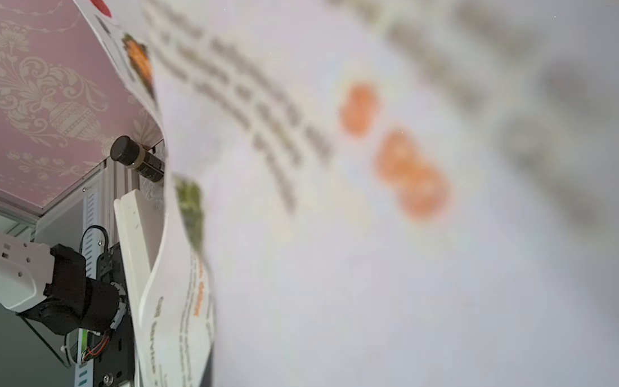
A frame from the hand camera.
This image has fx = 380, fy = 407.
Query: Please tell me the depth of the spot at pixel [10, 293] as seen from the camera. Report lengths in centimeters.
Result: Roughly 39.8 cm.
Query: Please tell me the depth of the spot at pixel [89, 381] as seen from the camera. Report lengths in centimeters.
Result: Roughly 53.1 cm.
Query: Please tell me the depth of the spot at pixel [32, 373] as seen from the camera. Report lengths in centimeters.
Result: Roughly 58.9 cm.
